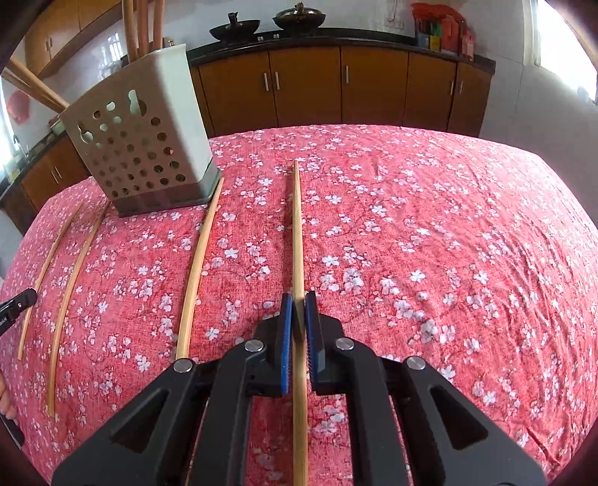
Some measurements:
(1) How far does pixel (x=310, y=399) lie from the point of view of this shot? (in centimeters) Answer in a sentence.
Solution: From the lens, pixel (x=310, y=399) is about 9.4 cm away.
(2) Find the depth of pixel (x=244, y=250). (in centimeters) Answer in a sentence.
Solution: The depth of pixel (x=244, y=250) is 15.8 cm.
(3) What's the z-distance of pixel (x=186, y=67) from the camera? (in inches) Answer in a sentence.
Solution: Seen from the camera, pixel (x=186, y=67) lies at a depth of 5.1 in.
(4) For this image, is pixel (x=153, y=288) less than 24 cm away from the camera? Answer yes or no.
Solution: Yes
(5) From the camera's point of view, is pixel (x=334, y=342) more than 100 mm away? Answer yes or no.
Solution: No
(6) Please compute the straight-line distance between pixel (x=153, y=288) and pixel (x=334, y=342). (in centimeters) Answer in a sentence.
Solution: The distance separating pixel (x=153, y=288) and pixel (x=334, y=342) is roughly 13.4 cm.
